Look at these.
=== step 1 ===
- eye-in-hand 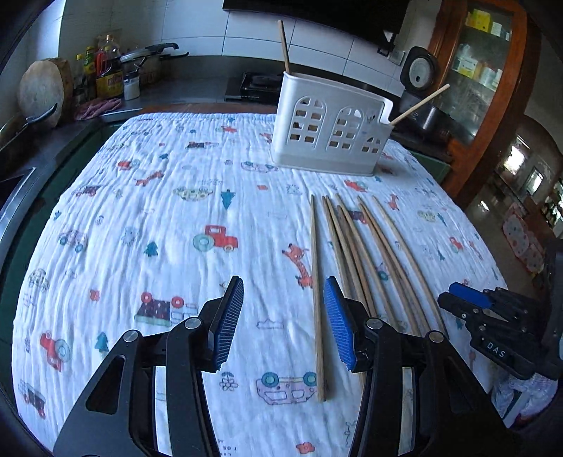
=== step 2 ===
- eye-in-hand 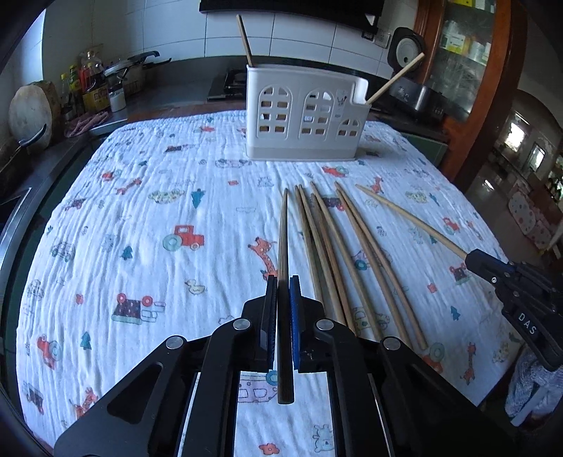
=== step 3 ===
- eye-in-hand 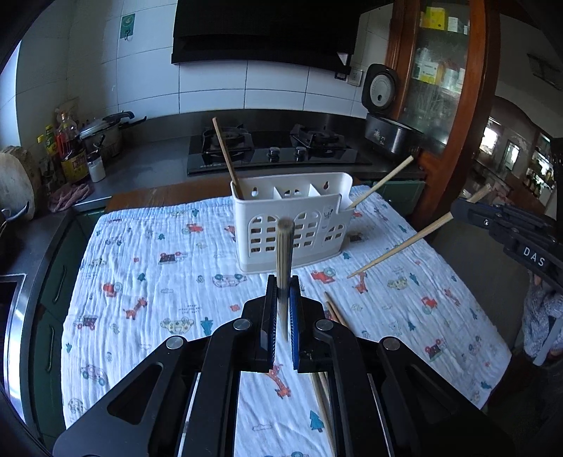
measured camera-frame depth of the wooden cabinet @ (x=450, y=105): 74.9 centimetres
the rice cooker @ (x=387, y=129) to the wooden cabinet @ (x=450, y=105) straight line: 43.4 centimetres
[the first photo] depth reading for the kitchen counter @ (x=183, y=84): 70.6 centimetres
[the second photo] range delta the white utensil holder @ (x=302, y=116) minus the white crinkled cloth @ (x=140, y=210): 5.1 centimetres
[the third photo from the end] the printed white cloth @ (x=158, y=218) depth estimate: 21.4 centimetres
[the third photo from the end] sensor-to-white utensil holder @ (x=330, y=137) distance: 30.1 centimetres
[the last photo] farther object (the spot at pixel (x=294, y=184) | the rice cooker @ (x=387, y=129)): the rice cooker @ (x=387, y=129)
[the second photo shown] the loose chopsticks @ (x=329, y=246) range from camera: 21.7 centimetres
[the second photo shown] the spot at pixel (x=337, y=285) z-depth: 19.1 centimetres
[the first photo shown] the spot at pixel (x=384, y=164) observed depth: 43.4 centimetres
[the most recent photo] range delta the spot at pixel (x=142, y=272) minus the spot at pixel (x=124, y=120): -36.7 centimetres
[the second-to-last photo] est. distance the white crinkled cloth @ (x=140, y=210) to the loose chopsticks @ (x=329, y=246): 22.7 centimetres
